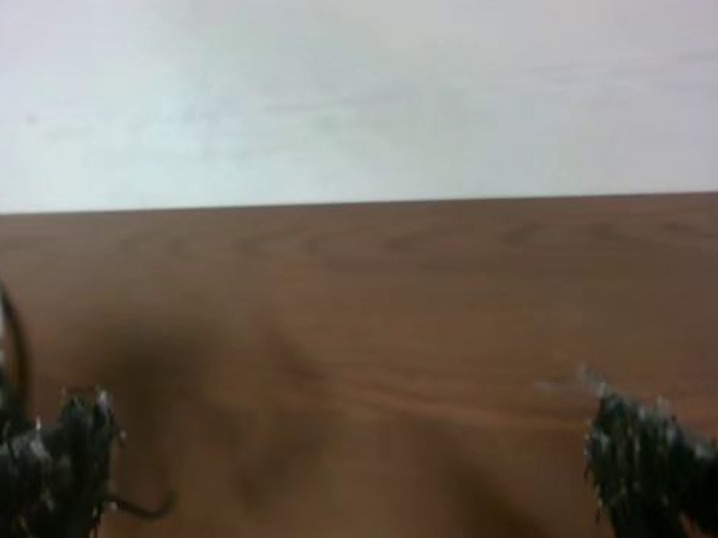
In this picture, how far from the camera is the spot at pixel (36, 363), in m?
0.496 metres

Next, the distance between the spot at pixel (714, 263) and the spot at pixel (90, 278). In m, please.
0.699 metres

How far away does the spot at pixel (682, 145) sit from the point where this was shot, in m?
0.549 metres

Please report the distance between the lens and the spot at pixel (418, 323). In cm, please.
46.0 centimetres

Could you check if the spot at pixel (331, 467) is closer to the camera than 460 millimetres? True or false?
True

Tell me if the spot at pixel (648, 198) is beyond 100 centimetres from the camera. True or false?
False

